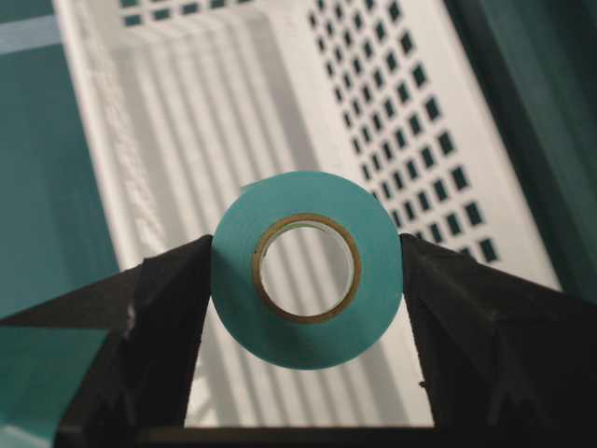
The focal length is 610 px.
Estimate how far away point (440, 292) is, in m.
0.120
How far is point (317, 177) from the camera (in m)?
0.153
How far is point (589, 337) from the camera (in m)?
0.087
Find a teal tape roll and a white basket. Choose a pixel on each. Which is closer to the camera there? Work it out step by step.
Teal tape roll: pixel (308, 344), depth ≈ 14.7 cm
White basket: pixel (187, 112), depth ≈ 33.6 cm
Comparison: 14.7 < 33.6
Answer: teal tape roll
